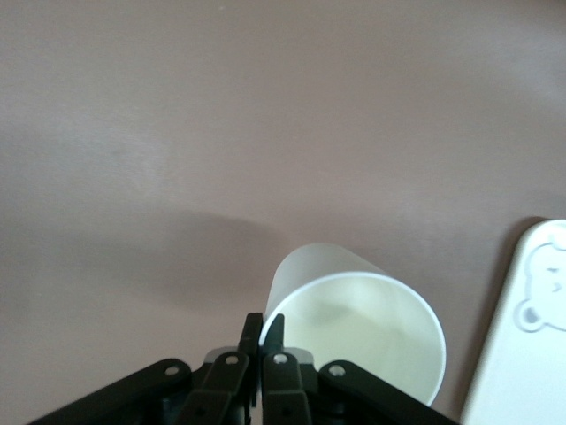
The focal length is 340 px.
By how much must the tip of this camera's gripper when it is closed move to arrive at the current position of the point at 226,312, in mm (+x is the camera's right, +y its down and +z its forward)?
(-39, 18, 122)

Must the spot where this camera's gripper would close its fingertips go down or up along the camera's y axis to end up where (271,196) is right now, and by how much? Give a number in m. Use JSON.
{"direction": "up", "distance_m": 0.079}

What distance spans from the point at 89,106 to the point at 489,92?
33.1 centimetres

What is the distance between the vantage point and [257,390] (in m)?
0.13

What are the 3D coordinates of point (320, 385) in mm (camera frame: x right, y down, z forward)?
(11, 55, 111)

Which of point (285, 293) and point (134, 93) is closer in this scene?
point (285, 293)

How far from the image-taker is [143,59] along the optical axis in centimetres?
26.8

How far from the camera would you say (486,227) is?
29.9 centimetres

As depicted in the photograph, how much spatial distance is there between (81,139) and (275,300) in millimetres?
221

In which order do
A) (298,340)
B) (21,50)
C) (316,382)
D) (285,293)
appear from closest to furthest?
(316,382), (285,293), (298,340), (21,50)

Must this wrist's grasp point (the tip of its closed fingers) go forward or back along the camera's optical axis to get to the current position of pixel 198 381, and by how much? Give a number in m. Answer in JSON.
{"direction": "back", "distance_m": 0.053}

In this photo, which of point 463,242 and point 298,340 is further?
point 463,242

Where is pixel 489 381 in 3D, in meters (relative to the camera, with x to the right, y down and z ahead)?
(0.178, 0.144, 0.297)

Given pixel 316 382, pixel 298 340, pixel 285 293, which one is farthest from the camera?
pixel 298 340

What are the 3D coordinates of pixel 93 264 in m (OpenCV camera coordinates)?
(-0.156, 0.039, 0.275)

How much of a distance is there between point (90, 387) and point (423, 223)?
12.25 inches

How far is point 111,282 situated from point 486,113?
0.35m

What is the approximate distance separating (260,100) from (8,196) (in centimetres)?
21.3

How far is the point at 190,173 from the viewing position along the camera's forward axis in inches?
10.90

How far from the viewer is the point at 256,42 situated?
0.27 meters

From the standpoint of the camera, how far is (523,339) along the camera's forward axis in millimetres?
303

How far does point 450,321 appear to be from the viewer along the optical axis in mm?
301

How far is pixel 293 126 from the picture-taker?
28.1 cm

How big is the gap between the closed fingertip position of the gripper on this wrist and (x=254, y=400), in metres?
0.04

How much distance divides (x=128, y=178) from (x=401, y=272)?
24.0cm

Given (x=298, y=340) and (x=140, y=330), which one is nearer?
(x=298, y=340)

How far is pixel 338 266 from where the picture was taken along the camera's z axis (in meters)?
0.15
